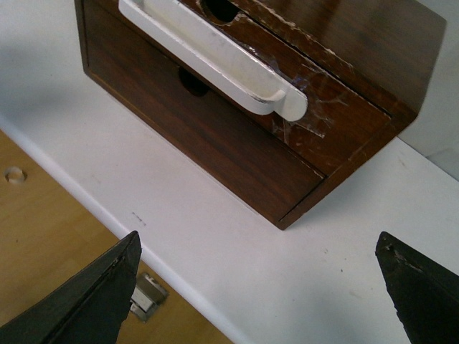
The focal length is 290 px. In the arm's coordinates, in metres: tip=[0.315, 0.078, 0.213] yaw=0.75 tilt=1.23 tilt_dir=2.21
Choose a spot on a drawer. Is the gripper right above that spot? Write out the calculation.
Drawer: at (344, 122)
Going straight down, the gripper lands at: (164, 342)
Error right in the image ≈ 0.093 m
Error up in the image ≈ 0.129 m
Image right, in the arm's axes = (cos(yaw), sin(yaw)) = (cos(0.75), sin(0.75)) = (0.732, 0.682)
Image up, in the arm's axes = (-sin(yaw), cos(yaw)) = (-0.682, 0.732)
Move = error right · image right + error up · image up = 0.093 · (0.732, 0.682) + 0.129 · (-0.682, 0.732) = (-0.020, 0.158) m
New position = tip + move = (0.315, 0.078) + (-0.020, 0.158) = (0.295, 0.236) m
Distance to move = √((-0.020)² + 0.158²) = 0.159 m
Lined up (within 0.02 m)? 0.159 ≥ 0.02, so no
